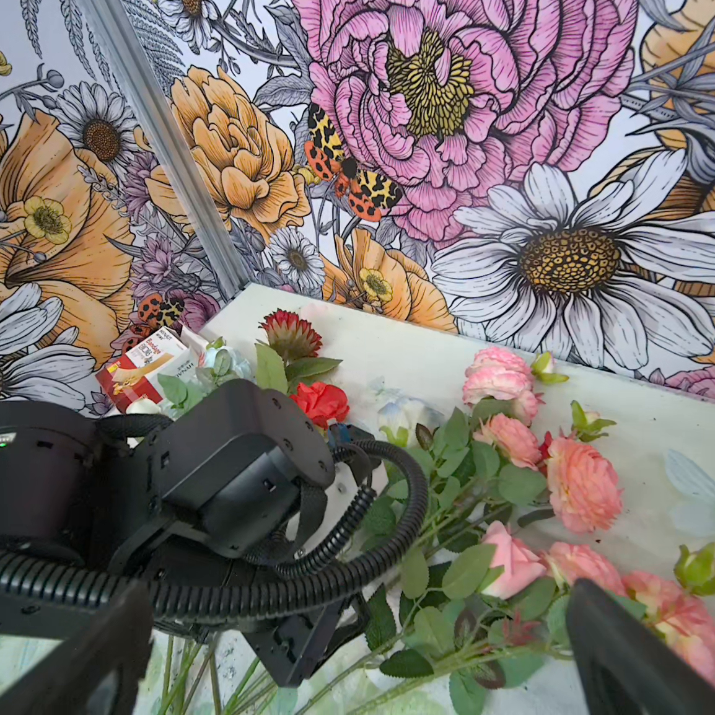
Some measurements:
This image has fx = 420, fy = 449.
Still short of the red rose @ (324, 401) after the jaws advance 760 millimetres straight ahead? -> No.
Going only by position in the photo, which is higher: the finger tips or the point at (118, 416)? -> The point at (118, 416).
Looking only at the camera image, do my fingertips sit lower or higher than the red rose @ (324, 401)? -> Lower.
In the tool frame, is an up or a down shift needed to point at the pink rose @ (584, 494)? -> Down.
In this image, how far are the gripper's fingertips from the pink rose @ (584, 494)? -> 320 millimetres.
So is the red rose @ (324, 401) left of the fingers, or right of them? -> Left.
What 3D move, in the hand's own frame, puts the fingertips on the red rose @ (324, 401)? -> Left: 44 millimetres, down: 183 millimetres and forward: 373 millimetres.
